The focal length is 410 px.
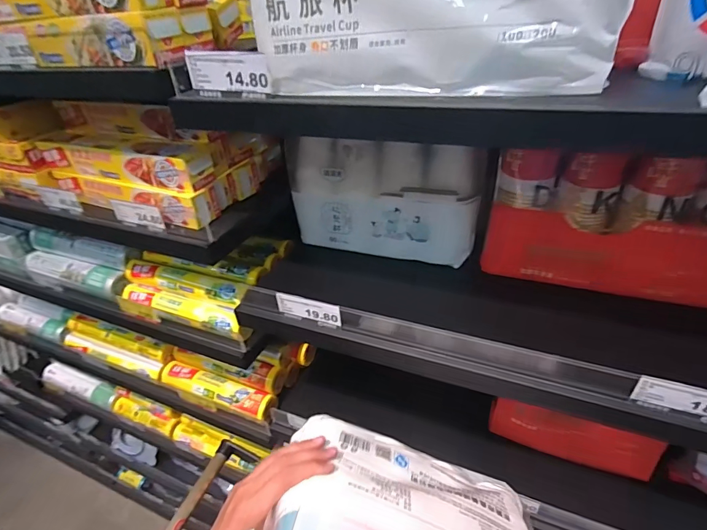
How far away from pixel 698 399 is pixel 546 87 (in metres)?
0.316

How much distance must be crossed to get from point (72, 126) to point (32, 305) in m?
0.705

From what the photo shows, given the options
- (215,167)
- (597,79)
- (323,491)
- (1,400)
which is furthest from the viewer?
(1,400)

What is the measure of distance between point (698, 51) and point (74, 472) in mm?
2131

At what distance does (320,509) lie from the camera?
35.0 cm

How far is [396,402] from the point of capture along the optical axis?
122.9cm

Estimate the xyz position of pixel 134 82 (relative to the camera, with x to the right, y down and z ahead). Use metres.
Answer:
(-0.477, -0.395, 0.884)

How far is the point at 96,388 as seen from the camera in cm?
108.7

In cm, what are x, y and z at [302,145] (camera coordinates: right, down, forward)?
(-7.7, -17.7, 61.1)

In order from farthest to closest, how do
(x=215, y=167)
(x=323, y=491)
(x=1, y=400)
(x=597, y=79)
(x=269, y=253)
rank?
(x=1, y=400), (x=269, y=253), (x=215, y=167), (x=323, y=491), (x=597, y=79)

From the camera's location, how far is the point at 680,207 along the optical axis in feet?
1.495

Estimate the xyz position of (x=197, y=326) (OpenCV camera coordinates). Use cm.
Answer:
(-25.2, 10.0, 64.1)

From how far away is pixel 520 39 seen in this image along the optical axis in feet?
0.965

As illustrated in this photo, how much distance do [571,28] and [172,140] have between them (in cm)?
49.0

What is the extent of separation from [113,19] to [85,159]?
260 millimetres

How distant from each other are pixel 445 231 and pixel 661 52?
0.307 metres

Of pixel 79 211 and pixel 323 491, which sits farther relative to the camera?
pixel 79 211

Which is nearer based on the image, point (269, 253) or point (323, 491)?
point (323, 491)

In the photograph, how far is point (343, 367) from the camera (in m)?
1.193

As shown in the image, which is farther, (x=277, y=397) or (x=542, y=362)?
(x=277, y=397)

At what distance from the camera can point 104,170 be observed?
23.06 inches

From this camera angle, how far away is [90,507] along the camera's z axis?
1472 millimetres

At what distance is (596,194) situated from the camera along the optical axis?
1.575 ft
